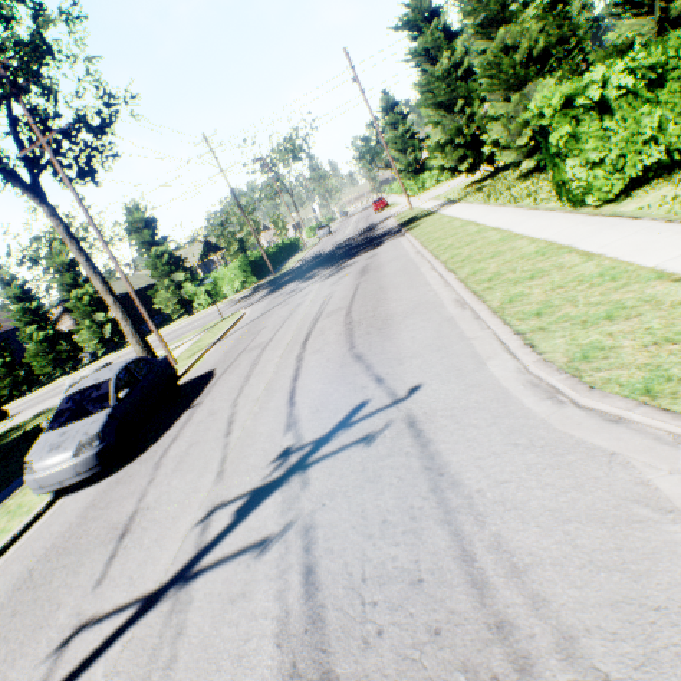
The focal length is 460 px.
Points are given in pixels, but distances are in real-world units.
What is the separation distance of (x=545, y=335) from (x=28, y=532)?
29.8 feet

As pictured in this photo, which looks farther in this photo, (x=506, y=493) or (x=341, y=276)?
(x=341, y=276)

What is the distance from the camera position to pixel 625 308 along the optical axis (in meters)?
5.56

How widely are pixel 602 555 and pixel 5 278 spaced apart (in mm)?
49752

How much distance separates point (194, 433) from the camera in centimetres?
886

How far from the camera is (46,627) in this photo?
4.91 meters

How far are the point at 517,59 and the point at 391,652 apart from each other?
21.8m

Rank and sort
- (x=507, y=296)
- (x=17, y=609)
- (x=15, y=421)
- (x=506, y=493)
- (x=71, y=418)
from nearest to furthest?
(x=506, y=493)
(x=17, y=609)
(x=507, y=296)
(x=71, y=418)
(x=15, y=421)

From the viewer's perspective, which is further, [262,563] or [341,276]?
[341,276]

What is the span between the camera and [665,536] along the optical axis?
288 cm

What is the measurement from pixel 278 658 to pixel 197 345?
1753 centimetres

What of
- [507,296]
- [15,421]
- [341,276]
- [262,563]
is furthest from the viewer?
[15,421]

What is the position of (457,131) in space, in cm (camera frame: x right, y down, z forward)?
(700, -1265, 2797)

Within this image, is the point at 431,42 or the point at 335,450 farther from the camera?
the point at 431,42

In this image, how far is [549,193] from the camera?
15160 millimetres

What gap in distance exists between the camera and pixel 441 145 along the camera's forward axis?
2960 centimetres

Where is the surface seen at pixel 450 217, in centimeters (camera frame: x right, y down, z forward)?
(477, -540, 2035)

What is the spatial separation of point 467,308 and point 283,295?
1553 centimetres

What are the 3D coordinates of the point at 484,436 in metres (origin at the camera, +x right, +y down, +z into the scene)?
(1.41, 0.93, 4.62)

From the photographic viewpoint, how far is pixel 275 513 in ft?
16.4

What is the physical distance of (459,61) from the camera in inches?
1086

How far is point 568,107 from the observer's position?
32.9 feet

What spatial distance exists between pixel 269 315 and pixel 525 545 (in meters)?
16.4
